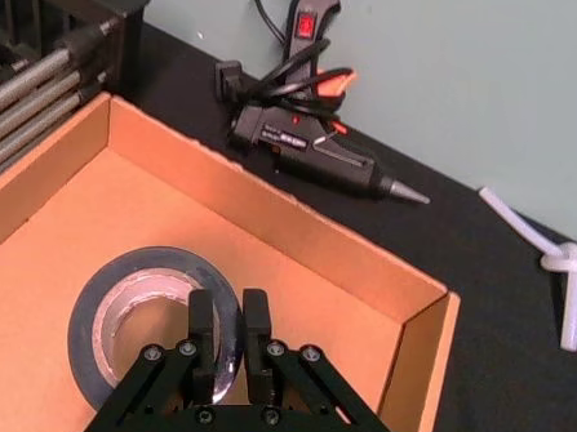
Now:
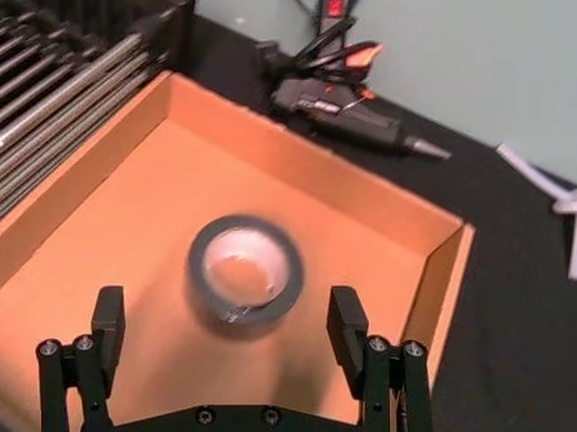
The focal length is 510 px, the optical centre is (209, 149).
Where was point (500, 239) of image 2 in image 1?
[484, 300]
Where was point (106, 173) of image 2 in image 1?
[26, 214]
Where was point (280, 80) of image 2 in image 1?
[241, 108]
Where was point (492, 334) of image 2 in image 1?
[478, 422]
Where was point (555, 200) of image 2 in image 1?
[544, 254]
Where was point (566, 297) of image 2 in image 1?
[558, 372]
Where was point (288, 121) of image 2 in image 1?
[248, 155]
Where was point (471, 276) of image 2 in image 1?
[453, 347]
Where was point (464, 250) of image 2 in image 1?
[449, 324]
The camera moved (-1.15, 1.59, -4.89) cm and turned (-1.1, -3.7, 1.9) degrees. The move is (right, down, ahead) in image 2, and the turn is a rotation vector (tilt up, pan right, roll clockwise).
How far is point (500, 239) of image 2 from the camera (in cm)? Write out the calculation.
Match in image 1: (484, 300)
Lens distortion: small
With the camera's turn undone = (484, 300) rotated by (1.1, 3.7, -1.9) degrees = (531, 285)
Shift in y = 285 - 239 = 46 px
Pixels from centre = 285 - 149 = 136 px
Depth = (focal length * move down - pixels from centre * move ahead) / shift = (510 * 1.59 - 136 * (-4.89)) / 46 = (810.9 - (-665.04)) / 46 = 1475.94 / 46 = 32.1 cm
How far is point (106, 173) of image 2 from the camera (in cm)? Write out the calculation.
Match in image 1: (26, 214)
Lens distortion: small
With the camera's turn undone = (26, 214) rotated by (1.1, 3.7, -1.9) degrees = (65, 208)
Shift in x = 65 - 106 = -41 px
Pixels from centre = 65 - 209 = -144 px
Depth = (focal length * move right - pixels from centre * move ahead) / shift = (510 * (-1.15) - (-144) * (-4.89)) / (-41) = (-586.5 - 704.16) / (-41) = -1290.66 / (-41) = 31.5 cm
